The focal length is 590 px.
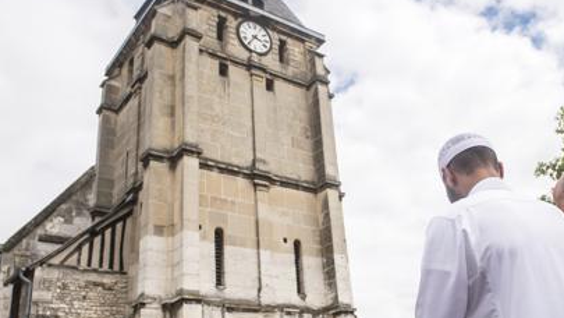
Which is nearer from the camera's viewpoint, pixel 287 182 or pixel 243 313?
pixel 243 313

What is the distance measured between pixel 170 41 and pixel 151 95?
7.10ft

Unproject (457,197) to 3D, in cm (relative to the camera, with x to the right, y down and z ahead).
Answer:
(84, 18, 276)

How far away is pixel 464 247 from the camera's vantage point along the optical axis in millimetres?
2305

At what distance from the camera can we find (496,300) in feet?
7.34

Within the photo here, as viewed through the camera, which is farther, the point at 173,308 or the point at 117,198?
the point at 117,198

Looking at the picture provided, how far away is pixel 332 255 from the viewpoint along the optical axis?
62.4 feet

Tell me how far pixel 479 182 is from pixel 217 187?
16.0 m

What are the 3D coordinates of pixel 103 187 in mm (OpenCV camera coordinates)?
(-6355, 1005, 21717)

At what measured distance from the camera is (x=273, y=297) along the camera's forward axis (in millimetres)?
17734

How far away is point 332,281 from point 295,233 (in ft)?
6.33

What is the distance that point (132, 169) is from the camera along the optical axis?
20.5 metres

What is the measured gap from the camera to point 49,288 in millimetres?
15956

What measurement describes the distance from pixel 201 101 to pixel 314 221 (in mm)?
5480

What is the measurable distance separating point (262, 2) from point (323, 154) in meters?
7.10

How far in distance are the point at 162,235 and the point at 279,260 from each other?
12.3 ft

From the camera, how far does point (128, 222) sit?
1885 cm

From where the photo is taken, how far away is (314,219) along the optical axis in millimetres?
20033

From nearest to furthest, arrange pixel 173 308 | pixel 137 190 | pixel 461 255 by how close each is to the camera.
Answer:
pixel 461 255, pixel 173 308, pixel 137 190

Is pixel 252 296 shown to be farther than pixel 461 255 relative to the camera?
Yes

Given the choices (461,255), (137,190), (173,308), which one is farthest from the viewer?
(137,190)

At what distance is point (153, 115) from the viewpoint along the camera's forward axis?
1855cm

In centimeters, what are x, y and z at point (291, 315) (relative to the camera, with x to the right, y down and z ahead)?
(30, 462, 1762)
